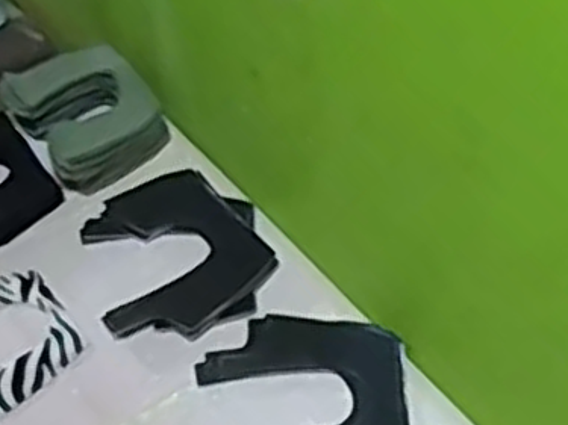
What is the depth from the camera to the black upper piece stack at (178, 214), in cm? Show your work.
Edges: (102, 321), (269, 246)
Physical size parallel to the image plane ≈ 18.8 cm
Size in pixels = √((269 − 102)² + (321 − 246)²) = 183 px
Focal length ≈ 1000 px
Distance = focal length × physical size ÷ size in pixels = 1000 × 18.8 ÷ 183 = 102.7 cm
